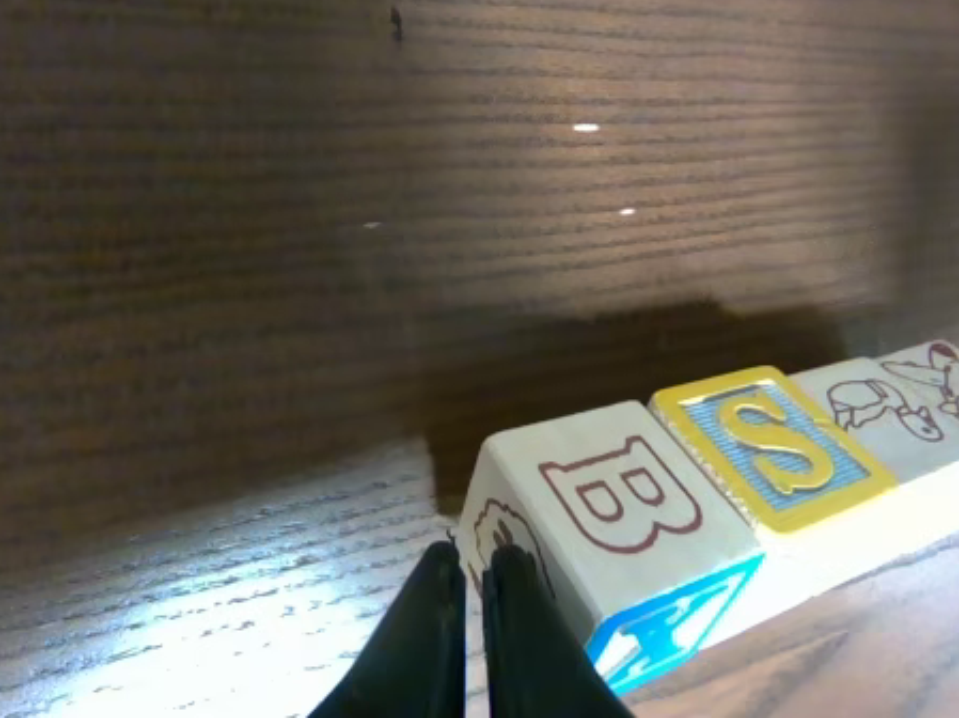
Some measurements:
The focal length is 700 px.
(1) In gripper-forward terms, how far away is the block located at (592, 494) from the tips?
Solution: 0.006 metres.
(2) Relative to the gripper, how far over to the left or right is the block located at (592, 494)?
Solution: 0.017 metres to the right.
